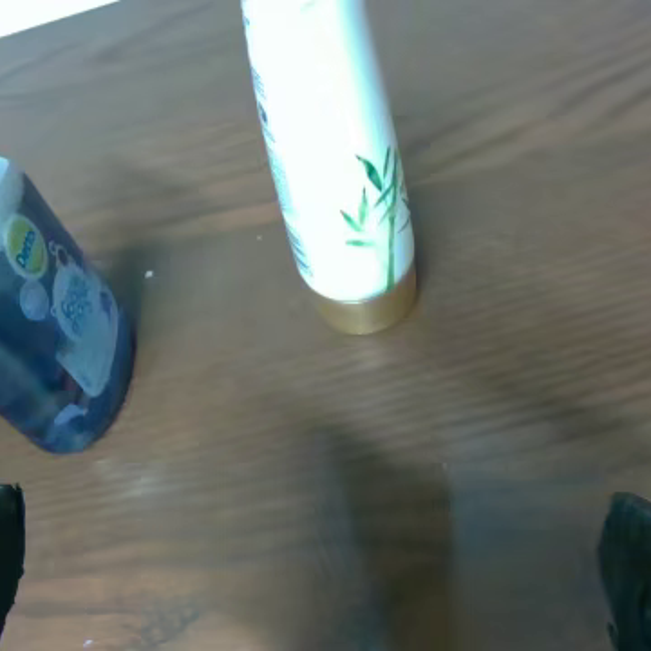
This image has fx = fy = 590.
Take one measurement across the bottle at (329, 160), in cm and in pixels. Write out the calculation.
Actual size ≈ 4.2 cm
Edge pixels: (271, 174), (396, 145)
Apparent size = √((396 − 271)² + (174 − 145)²) = 128 px
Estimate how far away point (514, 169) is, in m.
0.292
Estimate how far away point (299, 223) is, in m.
0.207
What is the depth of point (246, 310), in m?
0.276
